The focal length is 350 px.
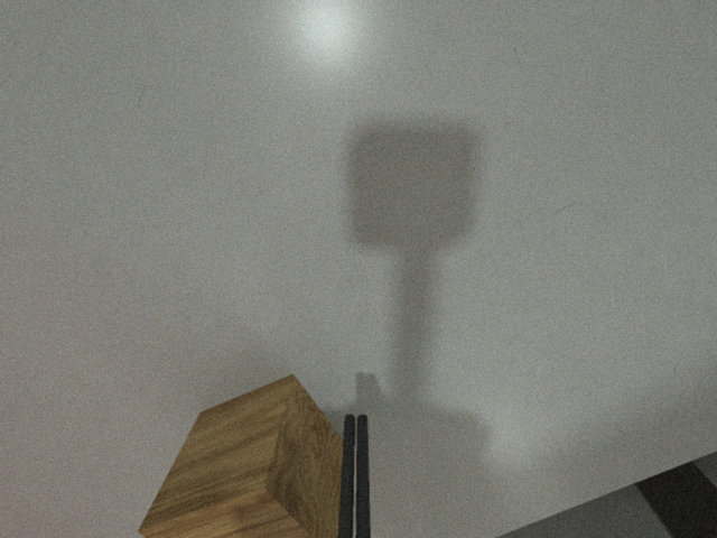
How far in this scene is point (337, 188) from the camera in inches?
5.41

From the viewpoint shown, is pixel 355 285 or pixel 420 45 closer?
pixel 420 45

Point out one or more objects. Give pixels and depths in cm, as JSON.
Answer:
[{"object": "cube", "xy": [253, 471], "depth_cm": 13.3}]

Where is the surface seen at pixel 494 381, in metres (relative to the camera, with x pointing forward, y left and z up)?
(0.177, -0.068, -0.056)

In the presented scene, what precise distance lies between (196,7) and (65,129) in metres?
0.066

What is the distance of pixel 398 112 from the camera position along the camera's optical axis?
0.126m

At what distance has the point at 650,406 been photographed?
0.602 feet

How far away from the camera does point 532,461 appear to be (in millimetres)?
202

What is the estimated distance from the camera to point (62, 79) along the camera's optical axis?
122 mm

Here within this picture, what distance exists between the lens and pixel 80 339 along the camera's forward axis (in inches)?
6.64

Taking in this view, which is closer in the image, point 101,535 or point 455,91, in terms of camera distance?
point 455,91

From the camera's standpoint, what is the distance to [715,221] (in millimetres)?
142

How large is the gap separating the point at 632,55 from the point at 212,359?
0.207 m

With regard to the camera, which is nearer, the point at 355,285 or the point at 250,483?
the point at 250,483

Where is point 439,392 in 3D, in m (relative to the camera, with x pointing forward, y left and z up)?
(0.181, -0.041, -0.063)

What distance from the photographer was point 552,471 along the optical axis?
0.205 metres

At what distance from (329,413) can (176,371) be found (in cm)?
8.0
